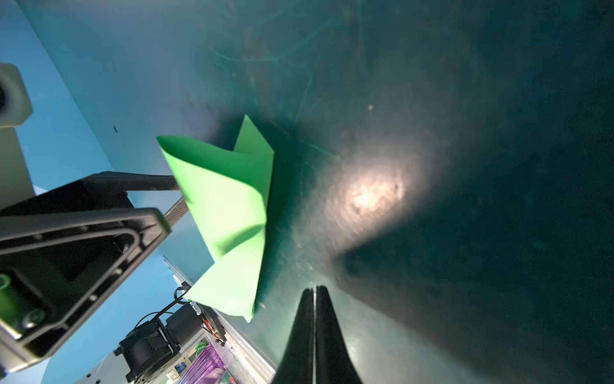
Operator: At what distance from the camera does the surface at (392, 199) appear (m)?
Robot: About 0.061 m.
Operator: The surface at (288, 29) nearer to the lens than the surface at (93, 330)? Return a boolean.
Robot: True
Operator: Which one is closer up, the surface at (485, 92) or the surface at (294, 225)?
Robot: The surface at (485, 92).
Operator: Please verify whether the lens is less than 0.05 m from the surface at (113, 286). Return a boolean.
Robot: False
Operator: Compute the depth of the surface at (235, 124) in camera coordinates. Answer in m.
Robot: About 0.098 m.
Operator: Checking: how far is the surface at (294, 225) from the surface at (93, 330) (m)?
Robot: About 0.866 m.
